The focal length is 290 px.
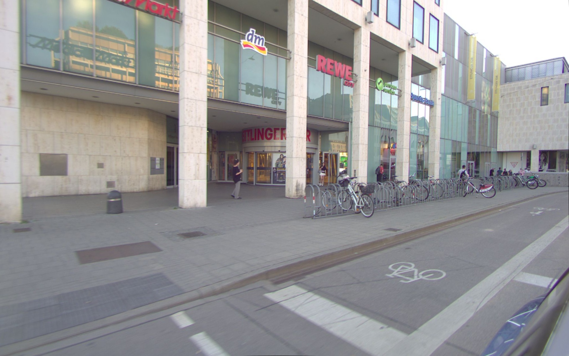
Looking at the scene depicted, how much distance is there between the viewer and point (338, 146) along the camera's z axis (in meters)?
22.8

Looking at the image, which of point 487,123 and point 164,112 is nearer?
point 164,112

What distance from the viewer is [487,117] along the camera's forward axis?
40854 mm

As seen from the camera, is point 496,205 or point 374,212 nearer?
point 374,212

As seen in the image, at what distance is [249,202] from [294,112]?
455cm

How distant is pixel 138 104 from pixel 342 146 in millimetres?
14435

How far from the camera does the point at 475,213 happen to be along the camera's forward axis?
9.52m

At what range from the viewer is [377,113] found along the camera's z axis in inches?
928

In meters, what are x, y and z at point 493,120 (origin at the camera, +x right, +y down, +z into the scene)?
(30.63, -7.46, 42.41)

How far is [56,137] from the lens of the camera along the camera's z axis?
12635 mm

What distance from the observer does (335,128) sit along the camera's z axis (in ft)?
75.0

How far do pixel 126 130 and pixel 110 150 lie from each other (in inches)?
48.5

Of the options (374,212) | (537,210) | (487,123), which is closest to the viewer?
(374,212)

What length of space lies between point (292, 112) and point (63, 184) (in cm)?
1055

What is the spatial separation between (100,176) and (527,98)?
53446 millimetres

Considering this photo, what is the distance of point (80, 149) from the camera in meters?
13.2

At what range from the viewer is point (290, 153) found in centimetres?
1363

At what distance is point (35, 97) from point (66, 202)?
4.76m

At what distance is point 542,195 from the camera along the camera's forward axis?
16077mm

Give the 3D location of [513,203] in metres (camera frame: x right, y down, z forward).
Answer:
(9.91, 1.19, 12.54)

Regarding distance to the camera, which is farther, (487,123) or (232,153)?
(487,123)

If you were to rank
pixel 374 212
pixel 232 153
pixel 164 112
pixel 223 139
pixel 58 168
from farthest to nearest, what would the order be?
pixel 232 153 → pixel 223 139 → pixel 164 112 → pixel 58 168 → pixel 374 212

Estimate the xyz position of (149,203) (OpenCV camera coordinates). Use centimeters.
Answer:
(-491, 103, 1101)
